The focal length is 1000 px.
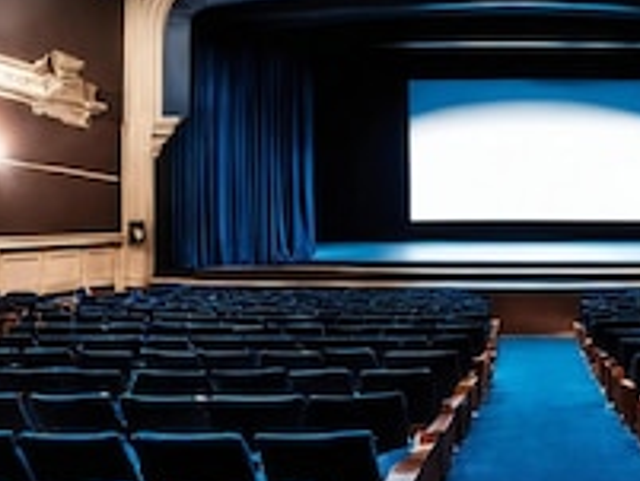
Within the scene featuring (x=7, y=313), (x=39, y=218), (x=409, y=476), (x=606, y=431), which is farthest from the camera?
(x=39, y=218)

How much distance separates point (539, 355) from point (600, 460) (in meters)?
4.88

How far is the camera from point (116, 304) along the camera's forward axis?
951 cm

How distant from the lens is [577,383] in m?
7.15

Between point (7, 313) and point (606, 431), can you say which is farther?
point (7, 313)

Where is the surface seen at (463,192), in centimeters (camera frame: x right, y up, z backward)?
(257, 85, -1757)

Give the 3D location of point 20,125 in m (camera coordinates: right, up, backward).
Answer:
(-3.59, 1.39, -12.60)

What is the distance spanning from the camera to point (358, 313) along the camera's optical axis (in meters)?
8.04

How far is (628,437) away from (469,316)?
2699 mm

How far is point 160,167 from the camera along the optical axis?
570 inches

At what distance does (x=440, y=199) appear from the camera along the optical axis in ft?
58.1

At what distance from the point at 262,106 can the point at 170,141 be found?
2.50 metres

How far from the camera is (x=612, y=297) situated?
1031cm

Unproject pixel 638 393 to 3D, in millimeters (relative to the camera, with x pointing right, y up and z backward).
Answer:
(1498, -718, -4546)

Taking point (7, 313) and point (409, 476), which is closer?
point (409, 476)

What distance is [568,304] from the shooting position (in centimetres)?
1166

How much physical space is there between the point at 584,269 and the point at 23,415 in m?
10.1

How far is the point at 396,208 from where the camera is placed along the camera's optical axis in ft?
61.6

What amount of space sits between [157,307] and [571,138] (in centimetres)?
1046

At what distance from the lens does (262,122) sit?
1652cm

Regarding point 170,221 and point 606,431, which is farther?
point 170,221

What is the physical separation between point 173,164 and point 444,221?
5.68 meters

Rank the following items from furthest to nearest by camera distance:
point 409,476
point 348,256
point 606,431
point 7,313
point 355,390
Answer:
point 348,256
point 7,313
point 606,431
point 355,390
point 409,476
